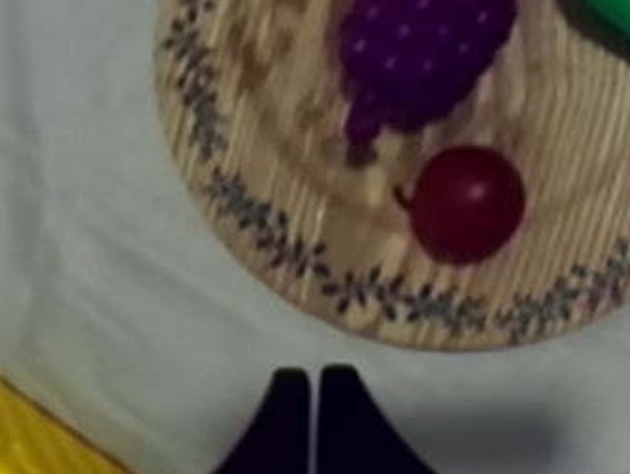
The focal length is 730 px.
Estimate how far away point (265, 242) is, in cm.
38.1
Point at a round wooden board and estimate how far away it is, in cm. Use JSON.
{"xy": [265, 65], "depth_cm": 39.3}
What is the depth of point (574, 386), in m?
0.33
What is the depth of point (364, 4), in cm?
33.2
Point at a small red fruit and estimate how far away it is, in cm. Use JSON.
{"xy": [468, 203], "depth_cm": 31.4}
